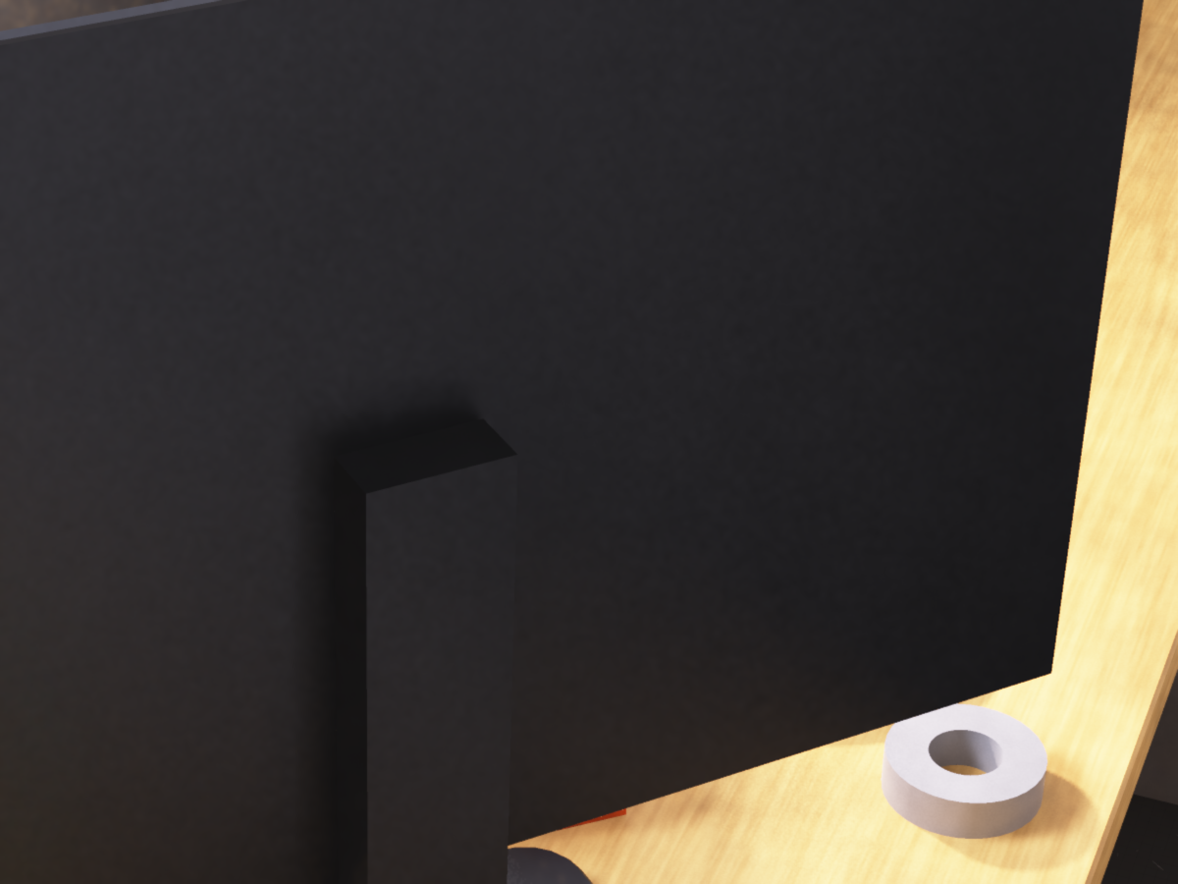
Operator: Give me the range from the camera to the spot at (165, 577).
Robot: 102.1 cm
Operator: Check whether the distance from the camera to the spot at (887, 842) exceeds 200 cm.
Robot: no
Operator: Estimate how far from the lens the spot at (697, 766) is.
Robot: 118.8 cm
